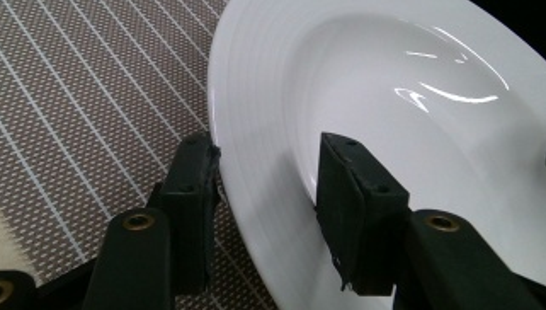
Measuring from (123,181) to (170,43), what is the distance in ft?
0.248

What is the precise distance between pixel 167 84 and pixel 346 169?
100mm

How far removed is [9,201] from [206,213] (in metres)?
0.074

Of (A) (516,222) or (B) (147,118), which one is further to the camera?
(A) (516,222)

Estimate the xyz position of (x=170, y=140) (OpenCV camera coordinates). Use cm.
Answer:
(-4.0, -0.6, 14.3)

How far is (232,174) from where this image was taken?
3.73 inches

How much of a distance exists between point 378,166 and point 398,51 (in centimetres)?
13.0

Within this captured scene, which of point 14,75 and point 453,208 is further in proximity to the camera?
point 453,208

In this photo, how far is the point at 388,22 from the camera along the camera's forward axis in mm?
190

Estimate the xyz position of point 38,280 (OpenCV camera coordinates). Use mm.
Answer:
(-68, 36, 101)

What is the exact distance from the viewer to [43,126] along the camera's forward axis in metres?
0.124

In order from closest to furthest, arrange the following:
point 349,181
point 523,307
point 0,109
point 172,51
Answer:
point 523,307 → point 349,181 → point 0,109 → point 172,51

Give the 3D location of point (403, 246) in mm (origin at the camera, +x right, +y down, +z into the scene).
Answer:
(25, 18, 75)

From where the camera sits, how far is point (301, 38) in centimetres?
15.2

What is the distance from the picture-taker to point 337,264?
3.59 inches

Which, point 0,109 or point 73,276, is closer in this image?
point 73,276

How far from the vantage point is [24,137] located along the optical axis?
0.119m

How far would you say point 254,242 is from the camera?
0.088 metres

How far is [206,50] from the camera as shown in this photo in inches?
6.98

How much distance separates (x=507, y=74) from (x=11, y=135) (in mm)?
236

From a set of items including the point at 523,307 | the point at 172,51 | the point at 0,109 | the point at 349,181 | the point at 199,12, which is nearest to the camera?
the point at 523,307

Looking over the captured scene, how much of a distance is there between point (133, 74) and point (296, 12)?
0.074 meters

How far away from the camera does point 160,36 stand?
0.169 m
